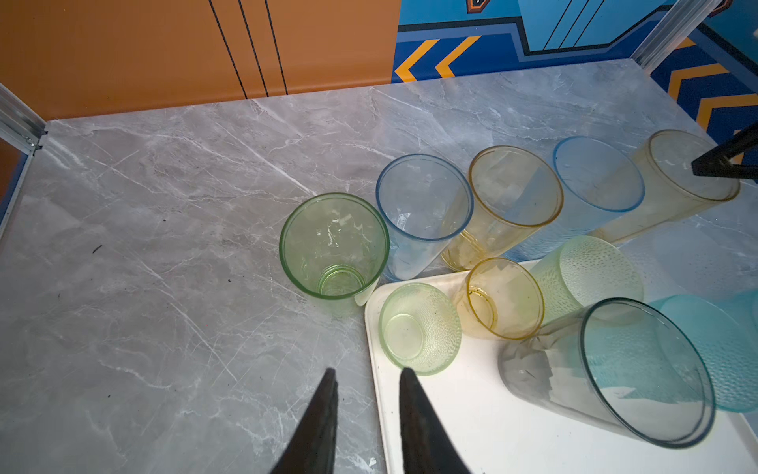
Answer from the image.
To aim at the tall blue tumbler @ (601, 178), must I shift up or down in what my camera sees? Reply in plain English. It's up.
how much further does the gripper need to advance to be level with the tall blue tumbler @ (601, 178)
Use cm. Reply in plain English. Roughly 20 centimeters.
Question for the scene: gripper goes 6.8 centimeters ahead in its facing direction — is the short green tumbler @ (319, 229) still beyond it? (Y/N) Y
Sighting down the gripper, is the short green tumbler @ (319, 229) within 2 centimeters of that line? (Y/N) N
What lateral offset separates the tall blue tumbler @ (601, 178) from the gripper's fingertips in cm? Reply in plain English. About 24 centimeters to the right, I think.
